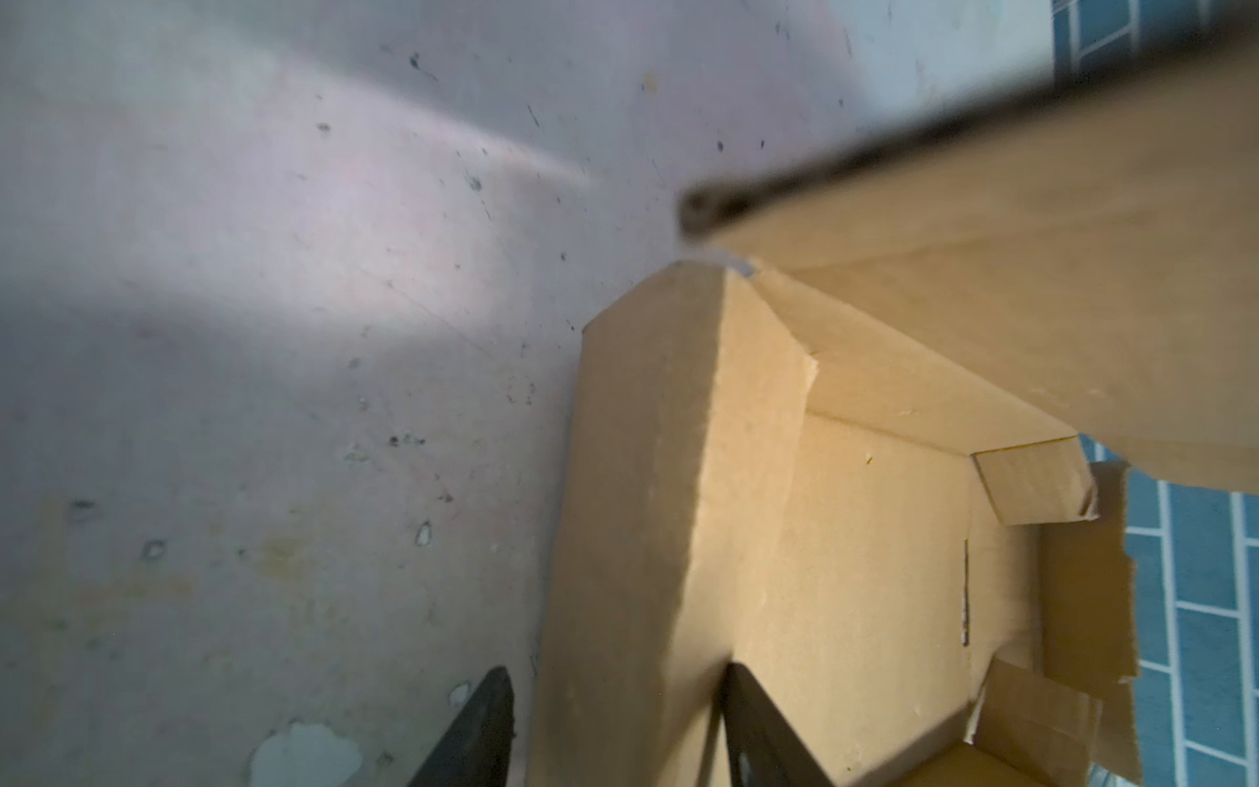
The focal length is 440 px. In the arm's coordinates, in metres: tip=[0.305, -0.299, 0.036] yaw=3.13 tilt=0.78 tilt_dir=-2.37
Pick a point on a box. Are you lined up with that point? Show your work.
Box: at (841, 512)
Spot straight below the gripper: (608, 685)
Gap right in the image ≈ 0.133 m
Gap up in the image ≈ 0.023 m
Image right, in the arm's axes = (cos(yaw), sin(yaw)) = (cos(3.13), sin(3.13)) = (-1.000, 0.012)
Image up, in the arm's axes = (-sin(yaw), cos(yaw)) = (-0.012, -1.000)
Move = gap right * image right + gap up * image up = 0.133 * (-1.000, 0.012) + 0.023 * (-0.012, -1.000) = (-0.133, -0.021) m
Goal = tip + move = (0.305, -0.299) + (-0.133, -0.021) = (0.172, -0.320) m
Distance to move = sqrt((-0.133)^2 + (-0.021)^2) = 0.135 m
Lined up (within 0.02 m)? 0.135 >= 0.02, so no
